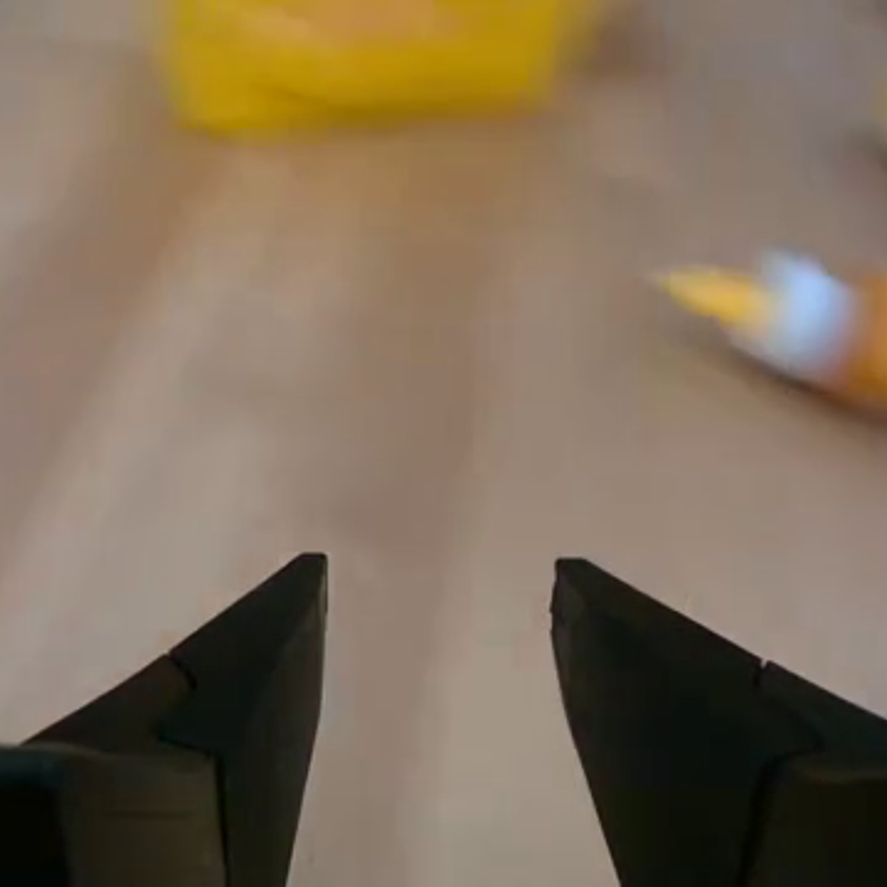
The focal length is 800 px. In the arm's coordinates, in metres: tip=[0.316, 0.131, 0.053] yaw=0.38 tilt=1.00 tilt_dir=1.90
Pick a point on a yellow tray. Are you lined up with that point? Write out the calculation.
Yellow tray: at (356, 57)
Where the gripper would land if it went straight down: (391, 735)
Error right in the image ≈ -0.010 m
Error up in the image ≈ 0.202 m
Image right, in the arm's axes = (cos(yaw), sin(yaw)) = (cos(0.38), sin(0.38)) = (0.929, 0.371)
Image up, in the arm's axes = (-sin(yaw), cos(yaw)) = (-0.371, 0.929)
Move = error right * image right + error up * image up = -0.010 * (0.929, 0.371) + 0.202 * (-0.371, 0.929) = (-0.084, 0.184) m
Goal = tip + move = (0.316, 0.131) + (-0.084, 0.184) = (0.232, 0.315) m
Length of the move = sqrt((-0.084)^2 + 0.184^2) = 0.202 m
Lined up (within 0.02 m)? 0.202 >= 0.02, so no
